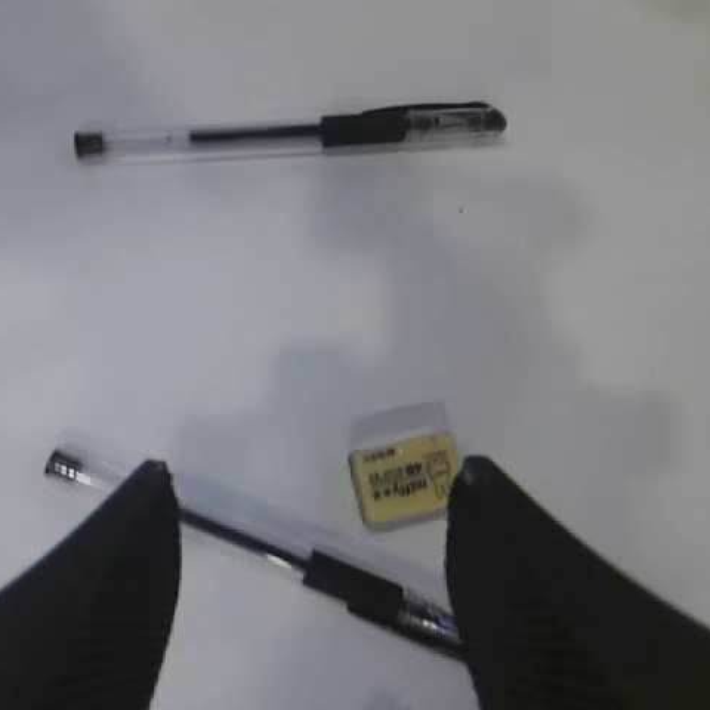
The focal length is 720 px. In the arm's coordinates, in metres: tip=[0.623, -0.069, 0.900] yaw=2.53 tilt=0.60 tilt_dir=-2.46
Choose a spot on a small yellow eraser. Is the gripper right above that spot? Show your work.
Small yellow eraser: at (401, 479)
Going straight down, the gripper lands at: (239, 458)
Gap right in the picture ≈ 0.048 m
Gap up in the picture ≈ -0.007 m
Picture right, in the arm's axes = (cos(yaw), sin(yaw)) = (cos(2.53), sin(2.53)) = (-0.819, 0.574)
Picture up, in the arm's axes = (-sin(yaw), cos(yaw)) = (-0.574, -0.819)
Move = gap right · picture right + gap up · picture up = 0.048 · (-0.819, 0.574) + (-0.007) · (-0.574, -0.819) = (-0.035, 0.033) m
Target = tip + move = (0.623, -0.069) + (-0.035, 0.033) = (0.588, -0.036) m
Length of the move = √((-0.035)² + 0.033²) = 0.048 m
Lined up (within 0.02 m)? 0.048 ≥ 0.02, so no
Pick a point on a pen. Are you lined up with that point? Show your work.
Pen: at (411, 124)
Going straight down, the gripper lands at: (239, 458)
Gap right in the picture ≈ 0.061 m
Gap up in the picture ≈ 0.117 m
Picture right, in the arm's axes = (cos(yaw), sin(yaw)) = (cos(2.53), sin(2.53)) = (-0.819, 0.574)
Picture up, in the arm's axes = (-sin(yaw), cos(yaw)) = (-0.574, -0.819)
Move = gap right · picture right + gap up · picture up = 0.061 · (-0.819, 0.574) + 0.117 · (-0.574, -0.819) = (-0.117, -0.061) m
Target = tip + move = (0.623, -0.069) + (-0.117, -0.061) = (0.506, -0.130) m
Length of the move = √((-0.117)² + (-0.061)²) = 0.132 m
Lined up (within 0.02 m)? 0.132 ≥ 0.02, so no
